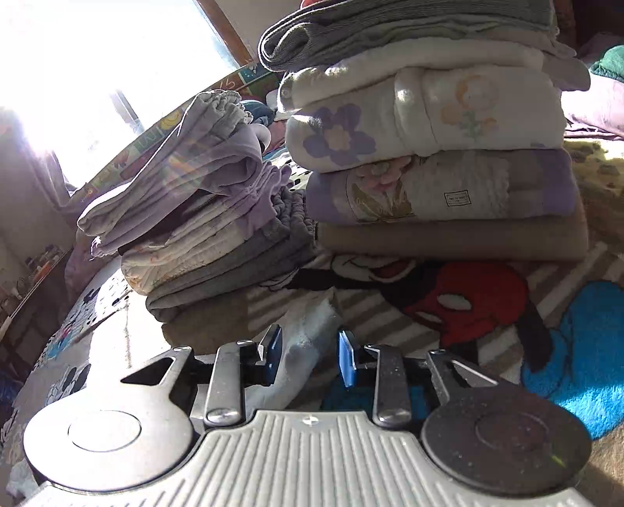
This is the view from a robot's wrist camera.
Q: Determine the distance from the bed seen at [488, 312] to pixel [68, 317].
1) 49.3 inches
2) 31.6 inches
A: 1)
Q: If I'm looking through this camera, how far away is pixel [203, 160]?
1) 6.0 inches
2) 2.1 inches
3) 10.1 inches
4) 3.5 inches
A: 3)
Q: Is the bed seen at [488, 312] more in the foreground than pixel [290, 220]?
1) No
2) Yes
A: 2)
